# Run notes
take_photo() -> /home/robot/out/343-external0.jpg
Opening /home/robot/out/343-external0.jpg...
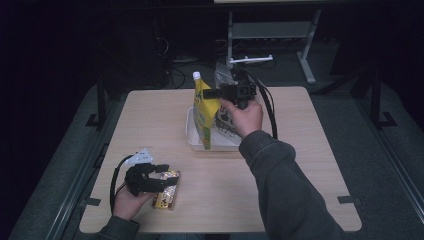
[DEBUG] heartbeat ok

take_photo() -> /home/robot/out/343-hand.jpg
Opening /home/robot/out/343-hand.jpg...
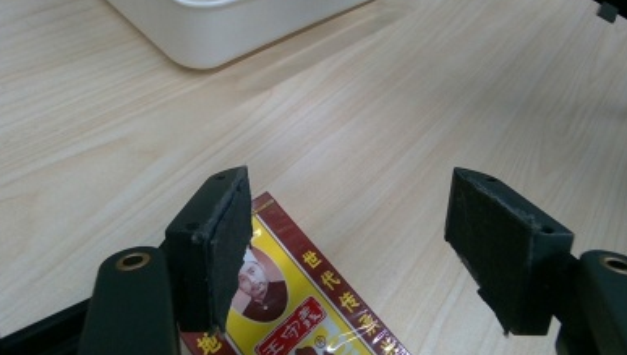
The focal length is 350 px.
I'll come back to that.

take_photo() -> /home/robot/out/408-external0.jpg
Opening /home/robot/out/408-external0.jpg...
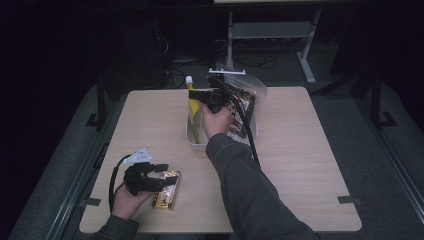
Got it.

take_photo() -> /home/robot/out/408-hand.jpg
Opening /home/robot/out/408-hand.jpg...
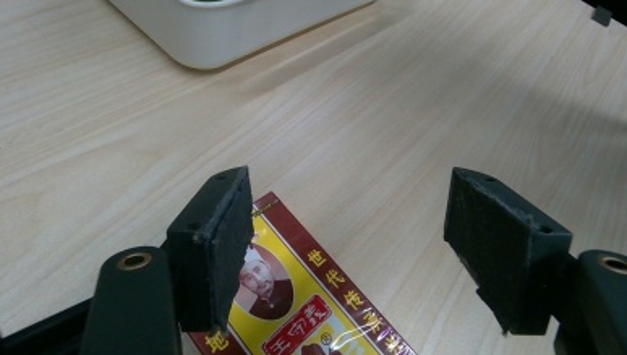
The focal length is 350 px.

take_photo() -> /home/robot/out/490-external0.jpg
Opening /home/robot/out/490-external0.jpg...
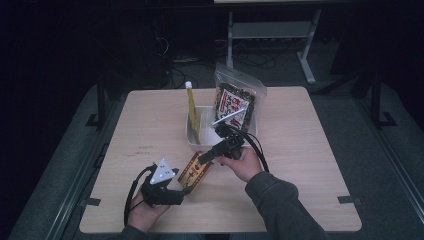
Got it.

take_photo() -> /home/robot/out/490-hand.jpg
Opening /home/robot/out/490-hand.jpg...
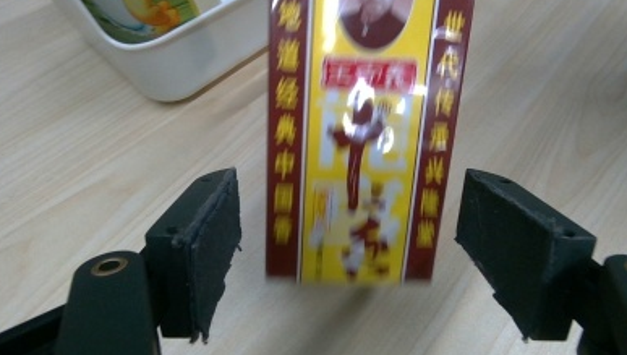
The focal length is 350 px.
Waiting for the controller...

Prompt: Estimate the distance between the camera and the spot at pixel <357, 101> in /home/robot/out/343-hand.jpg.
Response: It's about 0.23 m away.

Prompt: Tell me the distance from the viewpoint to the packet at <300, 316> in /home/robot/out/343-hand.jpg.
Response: Somewhere near 0.13 m.

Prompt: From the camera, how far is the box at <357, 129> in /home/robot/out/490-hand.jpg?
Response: 0.11 m, roughly.

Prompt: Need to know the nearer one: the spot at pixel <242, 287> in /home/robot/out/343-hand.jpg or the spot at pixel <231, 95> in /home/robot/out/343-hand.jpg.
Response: The spot at pixel <242, 287> in /home/robot/out/343-hand.jpg is nearer.

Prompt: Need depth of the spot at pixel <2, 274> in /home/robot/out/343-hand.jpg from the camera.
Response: It's 0.14 m away.

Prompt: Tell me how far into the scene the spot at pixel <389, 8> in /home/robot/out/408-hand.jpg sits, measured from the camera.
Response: Somewhere near 0.31 m.

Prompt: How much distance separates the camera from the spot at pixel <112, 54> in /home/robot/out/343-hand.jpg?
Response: The depth is 0.21 m.

